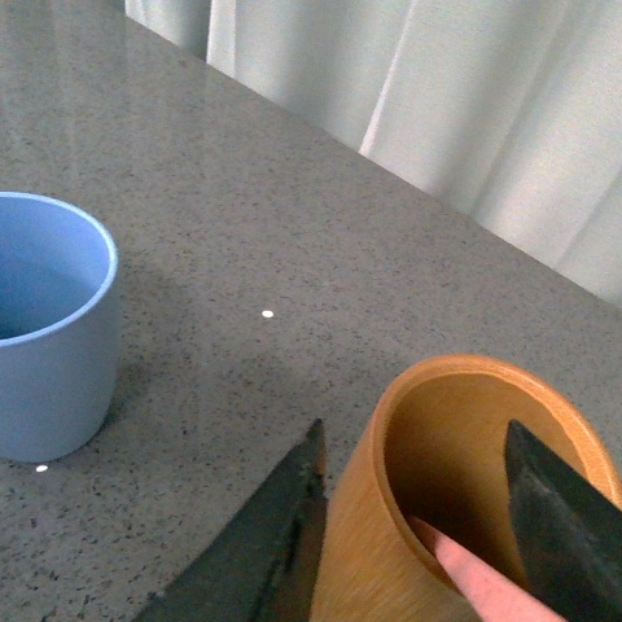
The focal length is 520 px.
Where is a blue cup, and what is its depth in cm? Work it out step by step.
Pixel: (33, 262)
Edges: (34, 195), (34, 460)
Size in pixels = 460 − 195 = 265 px
Real size ≈ 11.0 cm
Distance = focal length × real size / size in pixels = 520 × 11.0 / 265 = 21.6 cm
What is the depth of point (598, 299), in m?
0.44
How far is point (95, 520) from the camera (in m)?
0.22
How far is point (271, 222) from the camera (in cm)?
39.2
